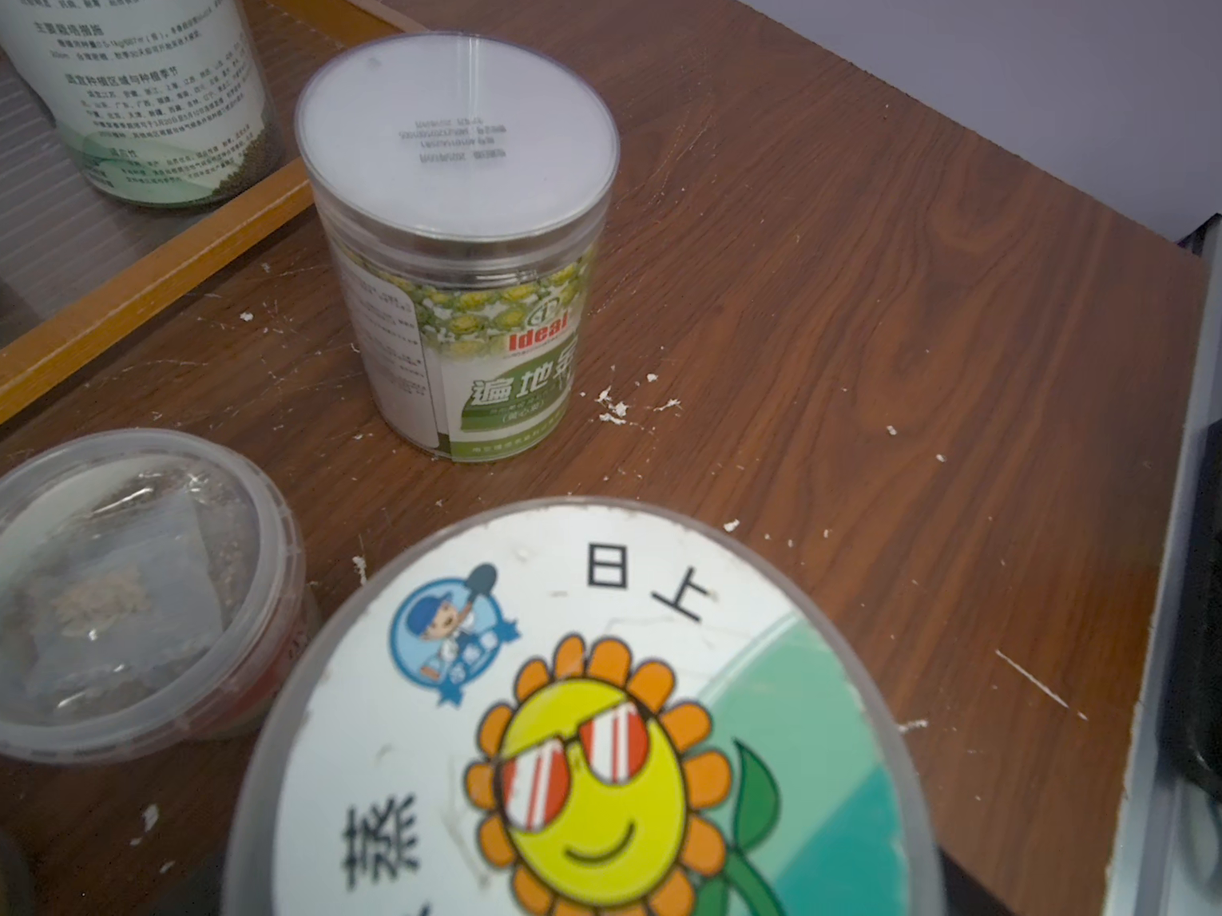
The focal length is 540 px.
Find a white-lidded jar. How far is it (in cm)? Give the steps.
Pixel: (456, 139)
Edge pixels: (341, 278), (608, 200)
Apparent size = sqrt((608 - 341)^2 + (278 - 200)^2) = 278 px
Physical size: about 7.7 cm
Distance from the camera = focal length * physical size / apparent size = 540 * 7.7 / 278 = 15.0 cm
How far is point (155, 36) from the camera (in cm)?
18.0
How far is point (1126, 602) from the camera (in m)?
0.232
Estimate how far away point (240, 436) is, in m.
0.202
